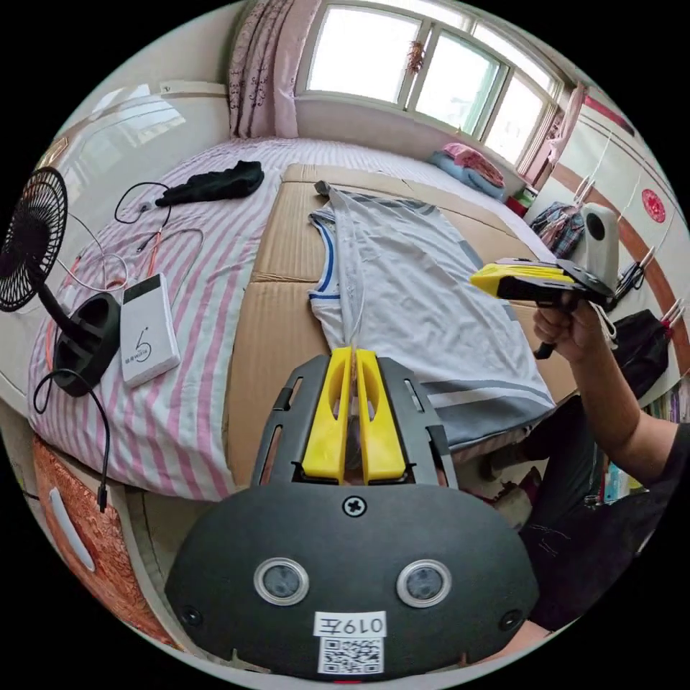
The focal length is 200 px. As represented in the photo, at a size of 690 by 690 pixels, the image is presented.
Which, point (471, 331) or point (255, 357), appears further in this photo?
point (471, 331)

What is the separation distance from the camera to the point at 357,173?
2.093 feet

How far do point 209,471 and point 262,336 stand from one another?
173mm

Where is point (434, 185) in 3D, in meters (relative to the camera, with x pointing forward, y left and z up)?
(0.865, -0.497, 0.938)

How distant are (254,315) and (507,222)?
155.9 cm

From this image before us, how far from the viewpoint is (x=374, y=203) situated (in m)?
0.46

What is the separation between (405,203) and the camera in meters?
0.51

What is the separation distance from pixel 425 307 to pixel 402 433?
0.895 ft

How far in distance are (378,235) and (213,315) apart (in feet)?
1.14

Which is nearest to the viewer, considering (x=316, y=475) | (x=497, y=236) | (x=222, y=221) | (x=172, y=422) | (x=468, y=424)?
(x=316, y=475)

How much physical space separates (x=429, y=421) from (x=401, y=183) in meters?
0.97

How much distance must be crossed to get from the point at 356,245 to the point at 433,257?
0.17 m

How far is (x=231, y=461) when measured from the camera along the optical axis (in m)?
0.17

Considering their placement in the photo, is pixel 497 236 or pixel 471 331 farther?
pixel 497 236

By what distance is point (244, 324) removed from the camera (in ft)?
0.78

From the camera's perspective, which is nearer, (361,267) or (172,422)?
(172,422)

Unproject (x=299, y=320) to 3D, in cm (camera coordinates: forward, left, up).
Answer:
(25.6, 6.2, 3.8)

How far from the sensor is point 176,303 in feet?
0.81

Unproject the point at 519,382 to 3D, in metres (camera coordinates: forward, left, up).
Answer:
(0.278, -0.302, -0.058)

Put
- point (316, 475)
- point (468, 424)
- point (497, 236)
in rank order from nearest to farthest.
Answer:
point (316, 475)
point (468, 424)
point (497, 236)

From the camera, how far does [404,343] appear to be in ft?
0.85

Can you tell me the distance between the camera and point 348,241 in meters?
0.35

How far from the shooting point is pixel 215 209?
0.38 meters
